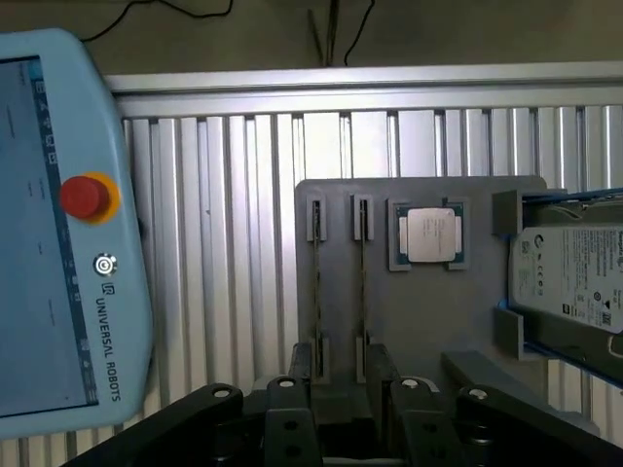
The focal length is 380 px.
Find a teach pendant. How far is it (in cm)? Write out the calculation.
Pixel: (57, 233)
Endpoints: (76, 38), (76, 430)
Span in pixels = 430 - 38 = 392 px
Physical span: about 29.2 cm
Distance = focal length * physical span / span in pixels = 380 * 29.2 / 392 = 28.3 cm
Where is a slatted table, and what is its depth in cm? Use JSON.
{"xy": [223, 243], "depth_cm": 31.9}
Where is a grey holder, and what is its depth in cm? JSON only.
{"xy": [419, 322], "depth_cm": 31.4}
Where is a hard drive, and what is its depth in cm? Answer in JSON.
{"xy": [574, 282], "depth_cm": 23.5}
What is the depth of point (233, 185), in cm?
31.9
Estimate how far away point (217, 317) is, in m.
0.32
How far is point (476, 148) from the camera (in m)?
0.32
